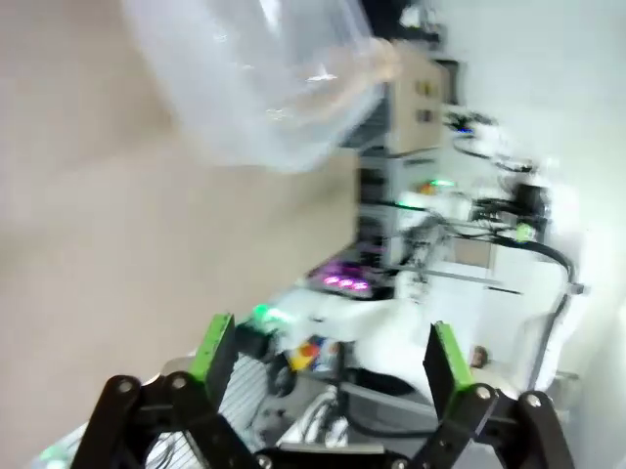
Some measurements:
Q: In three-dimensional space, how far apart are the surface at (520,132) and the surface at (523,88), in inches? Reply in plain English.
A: Straight-line distance, the surface at (520,132) to the surface at (523,88): 12.7 inches.
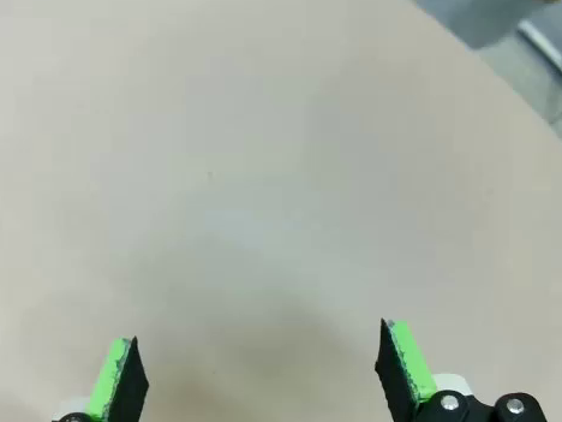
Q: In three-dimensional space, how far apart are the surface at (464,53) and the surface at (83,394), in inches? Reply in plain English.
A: Straight-line distance, the surface at (464,53) to the surface at (83,394): 13.9 inches.
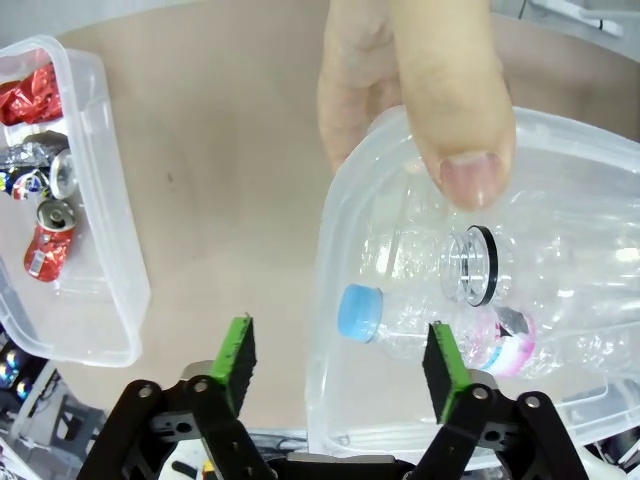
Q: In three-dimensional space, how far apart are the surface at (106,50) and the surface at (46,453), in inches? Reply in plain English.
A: Straight-line distance, the surface at (106,50) to the surface at (46,453): 108.5 inches.
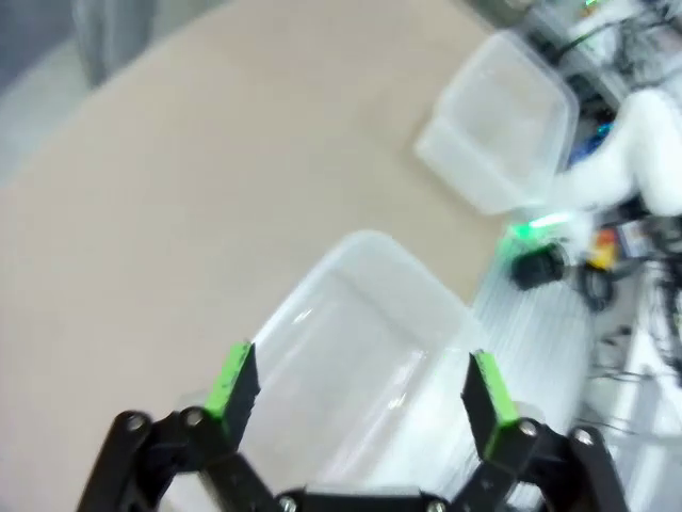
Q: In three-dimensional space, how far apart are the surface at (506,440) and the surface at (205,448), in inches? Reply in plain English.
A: Straight-line distance, the surface at (506,440) to the surface at (205,448): 3.2 inches.
